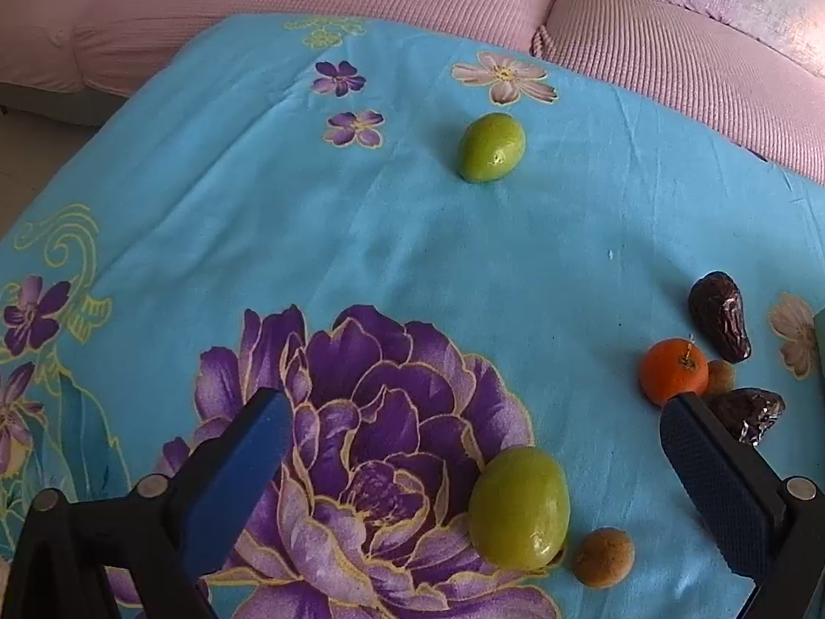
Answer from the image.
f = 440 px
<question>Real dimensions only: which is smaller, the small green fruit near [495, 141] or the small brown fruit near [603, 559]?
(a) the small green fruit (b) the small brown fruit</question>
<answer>(b)</answer>
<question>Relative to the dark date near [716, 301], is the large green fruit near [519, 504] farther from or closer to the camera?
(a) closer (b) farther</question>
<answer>(a)</answer>
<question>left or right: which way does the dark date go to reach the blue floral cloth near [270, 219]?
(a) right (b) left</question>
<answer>(b)</answer>
